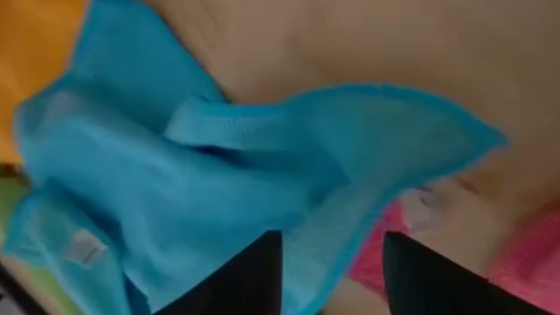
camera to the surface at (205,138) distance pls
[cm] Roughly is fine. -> 20 cm.
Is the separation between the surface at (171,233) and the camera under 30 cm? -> Yes.
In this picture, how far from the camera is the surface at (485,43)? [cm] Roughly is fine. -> 15 cm.
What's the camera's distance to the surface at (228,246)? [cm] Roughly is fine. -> 21 cm.
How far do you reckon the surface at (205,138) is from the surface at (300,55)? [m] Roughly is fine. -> 0.06 m.
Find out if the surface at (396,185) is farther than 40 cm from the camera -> No.
